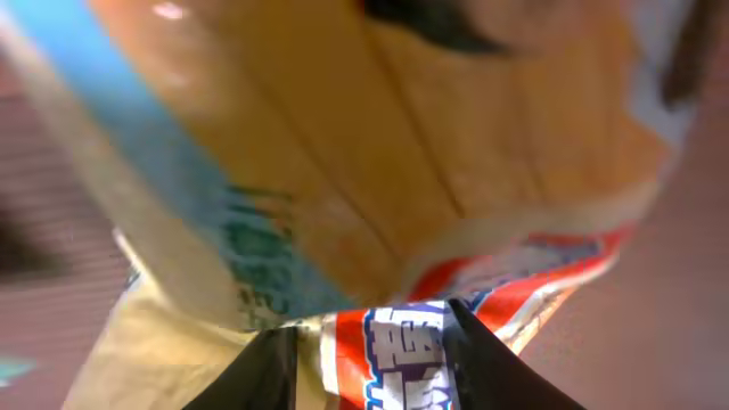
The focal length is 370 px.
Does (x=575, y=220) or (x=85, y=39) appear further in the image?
(x=575, y=220)

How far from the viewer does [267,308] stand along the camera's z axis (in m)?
0.13

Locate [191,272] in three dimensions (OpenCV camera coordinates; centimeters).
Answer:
(-5.7, 2.3, 12.3)

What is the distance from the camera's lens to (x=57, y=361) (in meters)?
0.14

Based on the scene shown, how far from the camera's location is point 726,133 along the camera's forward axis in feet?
0.34

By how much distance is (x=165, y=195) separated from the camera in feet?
0.37

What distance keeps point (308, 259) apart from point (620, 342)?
12.4 centimetres

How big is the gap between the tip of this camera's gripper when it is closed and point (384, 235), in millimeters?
36

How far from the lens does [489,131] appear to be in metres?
0.11

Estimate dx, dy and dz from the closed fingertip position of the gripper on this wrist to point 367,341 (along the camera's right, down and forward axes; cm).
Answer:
(0.2, 0.4, 0.9)

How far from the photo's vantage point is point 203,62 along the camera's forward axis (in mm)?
100

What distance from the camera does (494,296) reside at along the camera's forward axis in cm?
12.2

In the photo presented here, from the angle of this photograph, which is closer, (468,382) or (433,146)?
(468,382)

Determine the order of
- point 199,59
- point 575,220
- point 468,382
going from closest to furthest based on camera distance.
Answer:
point 468,382 → point 199,59 → point 575,220

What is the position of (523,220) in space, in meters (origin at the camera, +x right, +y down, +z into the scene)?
(0.053, 0.006, 0.121)

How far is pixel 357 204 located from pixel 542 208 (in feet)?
0.20

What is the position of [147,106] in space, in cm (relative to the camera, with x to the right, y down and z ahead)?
(-6.1, -2.7, 10.4)

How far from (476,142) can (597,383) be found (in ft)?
0.39

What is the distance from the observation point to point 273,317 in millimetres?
129

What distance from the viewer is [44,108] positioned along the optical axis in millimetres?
102

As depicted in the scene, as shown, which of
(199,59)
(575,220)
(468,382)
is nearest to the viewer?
(468,382)

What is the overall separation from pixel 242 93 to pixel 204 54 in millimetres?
14

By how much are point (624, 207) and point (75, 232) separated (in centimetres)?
17.1

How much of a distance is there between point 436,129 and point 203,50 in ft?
0.22

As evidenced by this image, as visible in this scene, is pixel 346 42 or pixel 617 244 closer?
pixel 346 42

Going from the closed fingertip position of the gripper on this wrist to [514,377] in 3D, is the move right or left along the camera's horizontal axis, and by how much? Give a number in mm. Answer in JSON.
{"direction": "right", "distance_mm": 26}

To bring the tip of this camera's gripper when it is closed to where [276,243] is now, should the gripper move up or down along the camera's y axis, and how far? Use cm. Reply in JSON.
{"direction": "up", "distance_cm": 2.2}
